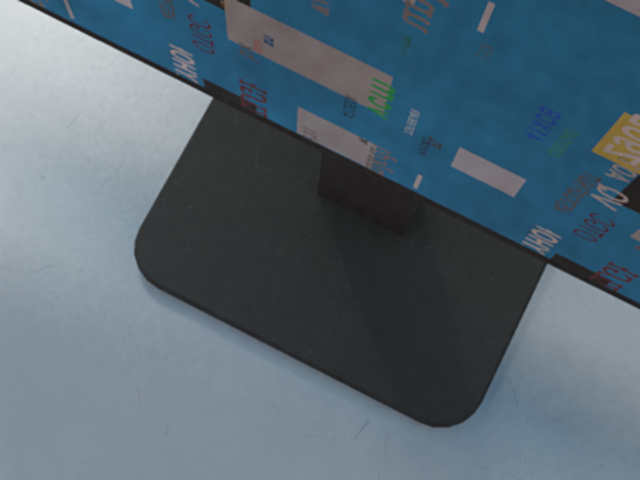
In camera coordinates, the monitor @ (x=417, y=121) has a depth of 47.2 centimetres.
The distance between the lens and the spot at (x=447, y=311) is 67.3 centimetres.
From the camera's viewpoint, the closer of the spot at (x=262, y=176) and the spot at (x=386, y=160) is the spot at (x=386, y=160).
Seen from the camera, the spot at (x=465, y=241) lies at a depth of 68.3 centimetres.
Along the optical axis, the spot at (x=223, y=386) is offset behind the spot at (x=631, y=53) by 32.8 centimetres.
The camera is separated from the spot at (x=336, y=172) by 62.7 centimetres.
